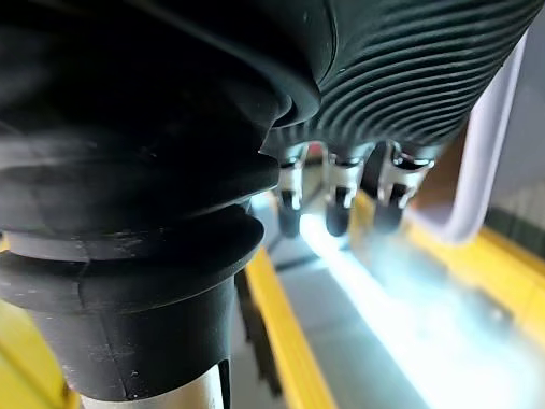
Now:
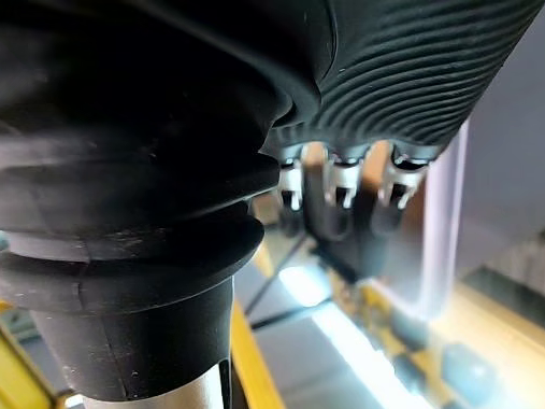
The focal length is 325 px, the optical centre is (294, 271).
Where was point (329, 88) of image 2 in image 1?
on the gripper
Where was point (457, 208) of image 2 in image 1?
[500, 123]
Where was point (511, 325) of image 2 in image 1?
[535, 272]
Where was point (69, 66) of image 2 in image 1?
on the gripper
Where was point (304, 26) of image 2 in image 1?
on the gripper
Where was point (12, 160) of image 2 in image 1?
on the gripper
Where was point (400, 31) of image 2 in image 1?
on the gripper
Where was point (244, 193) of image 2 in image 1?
on the gripper
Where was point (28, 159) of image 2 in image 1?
on the gripper
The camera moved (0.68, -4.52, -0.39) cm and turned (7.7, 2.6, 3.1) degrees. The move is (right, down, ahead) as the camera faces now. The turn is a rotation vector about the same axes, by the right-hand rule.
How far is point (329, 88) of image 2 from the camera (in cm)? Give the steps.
In image 1: it moves with the camera, so can't triangulate
Depth by eye ≈ 7.8 cm
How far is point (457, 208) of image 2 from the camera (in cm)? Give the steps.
In image 1: (500, 123)
Lens distortion: small
Without the rotation = (500, 123) rotated by (-7.7, -2.6, -3.1) degrees = (464, 166)
Shift in y = 166 − 208 = -42 px
Pixels from centre = 166 − 271 = -105 px
Depth = (focal length × move down − pixels from centre × move ahead) ÷ shift = (325 × (-4.52) − (-105) × (-0.39)) ÷ (-42) = (-1469 − 40.95) ÷ (-42) = -1509.95 ÷ (-42) = 36.0 cm
